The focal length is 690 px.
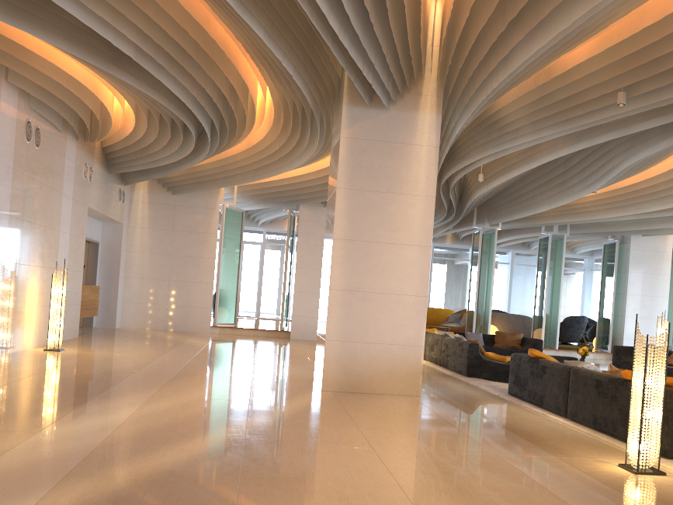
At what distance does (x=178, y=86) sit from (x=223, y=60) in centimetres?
65

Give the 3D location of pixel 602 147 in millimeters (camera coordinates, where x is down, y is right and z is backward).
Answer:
(-1664, 4228, -11005)

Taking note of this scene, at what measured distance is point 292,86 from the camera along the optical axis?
886cm

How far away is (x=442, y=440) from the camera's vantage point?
18.9 feet

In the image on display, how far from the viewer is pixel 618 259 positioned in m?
19.6

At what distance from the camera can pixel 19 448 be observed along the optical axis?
4481 mm

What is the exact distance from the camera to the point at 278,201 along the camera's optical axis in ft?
60.2

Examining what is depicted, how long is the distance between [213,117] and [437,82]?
3369 mm

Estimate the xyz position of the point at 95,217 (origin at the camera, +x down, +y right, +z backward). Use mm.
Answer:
(-792, -5595, -16199)

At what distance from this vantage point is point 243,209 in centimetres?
2023

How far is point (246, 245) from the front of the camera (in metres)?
25.5

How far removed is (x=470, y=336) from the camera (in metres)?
15.4

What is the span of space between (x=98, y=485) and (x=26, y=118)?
7.80m

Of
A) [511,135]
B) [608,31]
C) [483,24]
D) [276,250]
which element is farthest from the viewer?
[276,250]

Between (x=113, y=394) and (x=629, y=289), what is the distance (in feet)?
52.1

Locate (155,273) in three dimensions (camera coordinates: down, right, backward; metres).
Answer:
(0.56, -4.68, -17.89)

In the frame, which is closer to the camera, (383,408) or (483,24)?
(483,24)

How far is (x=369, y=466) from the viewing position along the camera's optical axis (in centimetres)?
466

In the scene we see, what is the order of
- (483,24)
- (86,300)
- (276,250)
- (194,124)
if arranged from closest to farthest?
(483,24)
(194,124)
(86,300)
(276,250)

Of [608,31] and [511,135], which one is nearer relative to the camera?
[608,31]

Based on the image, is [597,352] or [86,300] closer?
[86,300]

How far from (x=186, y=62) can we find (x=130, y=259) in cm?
1057

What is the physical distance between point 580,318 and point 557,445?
1742 cm
